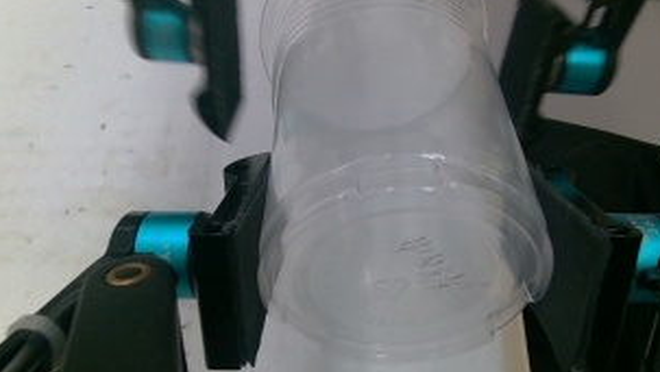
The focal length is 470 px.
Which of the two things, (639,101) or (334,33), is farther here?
(639,101)

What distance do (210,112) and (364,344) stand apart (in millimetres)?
72

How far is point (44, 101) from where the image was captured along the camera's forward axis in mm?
256

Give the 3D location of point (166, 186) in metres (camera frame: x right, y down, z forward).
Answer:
(-0.081, 0.000, 0.240)

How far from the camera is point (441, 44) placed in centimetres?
10.2

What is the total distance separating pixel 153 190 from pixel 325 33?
155 mm

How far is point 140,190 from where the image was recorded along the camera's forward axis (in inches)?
9.37

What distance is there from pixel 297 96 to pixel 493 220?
0.050m

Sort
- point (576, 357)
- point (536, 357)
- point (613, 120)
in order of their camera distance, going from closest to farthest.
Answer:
point (576, 357) < point (536, 357) < point (613, 120)

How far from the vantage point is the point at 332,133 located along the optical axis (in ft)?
0.292

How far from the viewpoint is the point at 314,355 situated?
0.689ft

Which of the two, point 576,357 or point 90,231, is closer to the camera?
point 576,357

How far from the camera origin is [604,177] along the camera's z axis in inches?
15.27

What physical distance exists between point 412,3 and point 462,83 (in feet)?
0.107

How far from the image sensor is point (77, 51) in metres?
0.270

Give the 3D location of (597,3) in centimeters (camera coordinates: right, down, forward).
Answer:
(6.2, -4.2, 10.5)

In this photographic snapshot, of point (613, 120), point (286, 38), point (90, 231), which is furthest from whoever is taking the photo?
point (613, 120)

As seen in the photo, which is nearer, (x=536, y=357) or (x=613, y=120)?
(x=536, y=357)

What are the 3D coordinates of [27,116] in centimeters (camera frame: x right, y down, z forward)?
(-15.7, -3.6, 25.2)

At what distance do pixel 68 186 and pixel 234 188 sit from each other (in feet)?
0.583

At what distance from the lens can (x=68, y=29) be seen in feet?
0.903

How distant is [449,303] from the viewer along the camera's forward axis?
0.088 metres

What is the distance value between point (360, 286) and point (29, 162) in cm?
22.2
